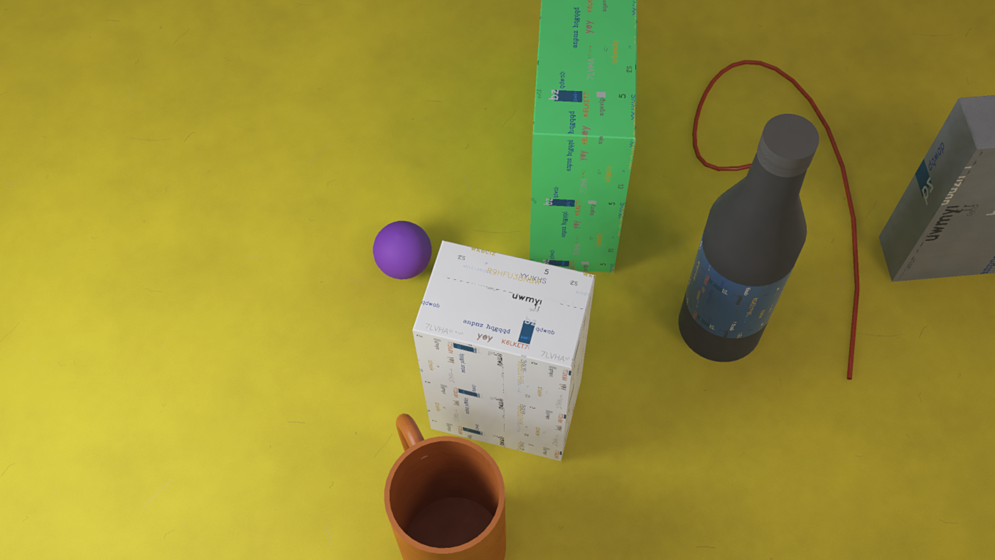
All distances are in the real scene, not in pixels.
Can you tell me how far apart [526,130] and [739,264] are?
0.271m

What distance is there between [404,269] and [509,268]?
0.166m

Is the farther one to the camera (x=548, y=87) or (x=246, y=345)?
(x=246, y=345)

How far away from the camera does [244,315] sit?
0.804m

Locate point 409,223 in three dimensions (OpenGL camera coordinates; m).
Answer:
(-0.064, 0.041, -0.796)

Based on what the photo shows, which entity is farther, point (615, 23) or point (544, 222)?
point (544, 222)

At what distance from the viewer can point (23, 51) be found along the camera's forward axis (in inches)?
36.36

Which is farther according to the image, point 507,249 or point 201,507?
point 507,249

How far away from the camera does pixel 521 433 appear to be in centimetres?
72.2

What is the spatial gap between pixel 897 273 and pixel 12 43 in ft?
2.410

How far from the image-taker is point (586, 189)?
72.0cm

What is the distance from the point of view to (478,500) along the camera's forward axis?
0.725 m

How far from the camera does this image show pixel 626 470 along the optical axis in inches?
29.35

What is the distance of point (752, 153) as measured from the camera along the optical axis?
0.866 meters

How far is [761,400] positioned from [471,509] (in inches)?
8.48

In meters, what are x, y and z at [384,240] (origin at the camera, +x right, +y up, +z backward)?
(-0.080, 0.028, -0.787)

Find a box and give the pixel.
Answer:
[502, 347]

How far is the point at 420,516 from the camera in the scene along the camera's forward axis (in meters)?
0.729
